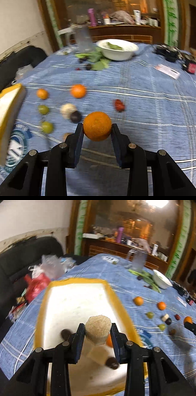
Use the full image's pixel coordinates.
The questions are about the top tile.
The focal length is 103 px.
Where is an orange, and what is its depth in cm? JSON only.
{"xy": [97, 126], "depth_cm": 10.4}
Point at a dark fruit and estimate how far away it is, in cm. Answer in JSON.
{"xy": [75, 116], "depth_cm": 18.8}
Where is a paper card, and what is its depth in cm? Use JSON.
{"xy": [168, 71], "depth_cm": 26.8}
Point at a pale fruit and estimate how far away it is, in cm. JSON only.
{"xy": [68, 110], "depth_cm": 19.5}
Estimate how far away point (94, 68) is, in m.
0.334
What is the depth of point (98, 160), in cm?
13.6
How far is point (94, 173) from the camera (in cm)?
12.1
